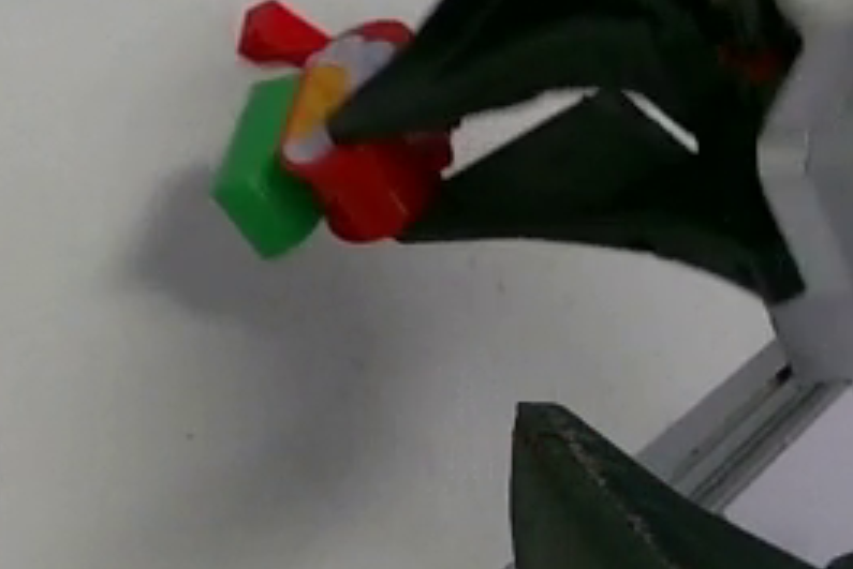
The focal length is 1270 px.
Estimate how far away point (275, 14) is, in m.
0.48
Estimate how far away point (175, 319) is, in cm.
43.3
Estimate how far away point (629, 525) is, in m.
0.10
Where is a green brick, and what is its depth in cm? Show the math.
Location: (265, 200)
Edge pixels: (248, 94), (276, 256)
Apparent size = √((276 - 248)² + (256 - 94)²) = 164 px
Physical size ≈ 5.0 cm
Distance = focal length · physical size / apparent size = 1270 · 5.0 / 164 = 38.7 cm
